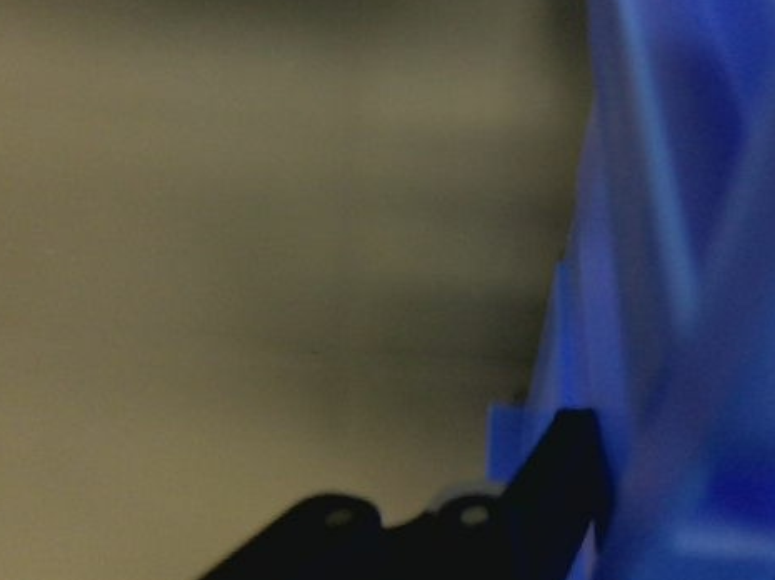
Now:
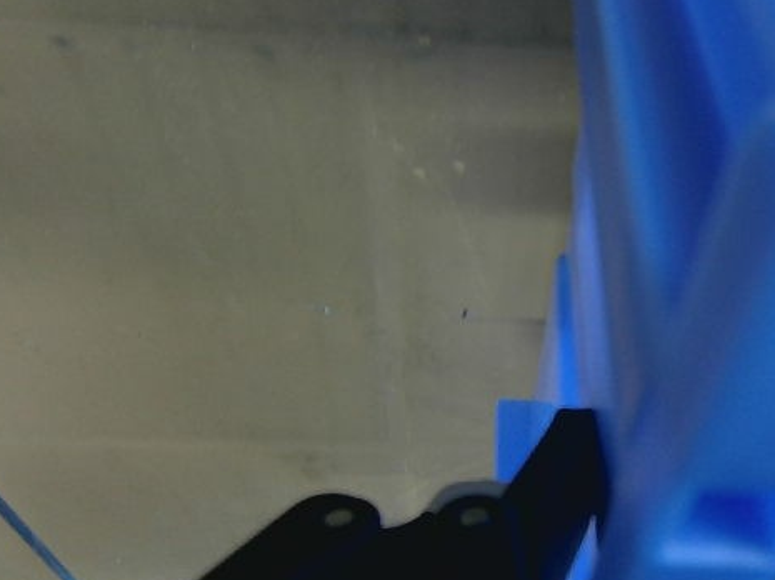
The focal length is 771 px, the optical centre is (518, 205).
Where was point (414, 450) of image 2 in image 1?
out of view
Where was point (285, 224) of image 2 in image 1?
out of view
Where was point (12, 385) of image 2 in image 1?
out of view
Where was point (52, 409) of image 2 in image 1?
out of view
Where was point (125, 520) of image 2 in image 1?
out of view
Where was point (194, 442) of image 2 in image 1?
out of view
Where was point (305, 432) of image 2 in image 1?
out of view
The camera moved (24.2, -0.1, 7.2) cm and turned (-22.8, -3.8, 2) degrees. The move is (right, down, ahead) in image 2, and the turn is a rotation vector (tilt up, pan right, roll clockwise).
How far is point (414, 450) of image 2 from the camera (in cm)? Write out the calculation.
Match in image 1: out of view, so can't triangulate
Estimated depth ≈ 40.2 cm
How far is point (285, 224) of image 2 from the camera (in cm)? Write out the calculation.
Match in image 1: out of view, so can't triangulate
Estimated depth ≈ 28.5 cm
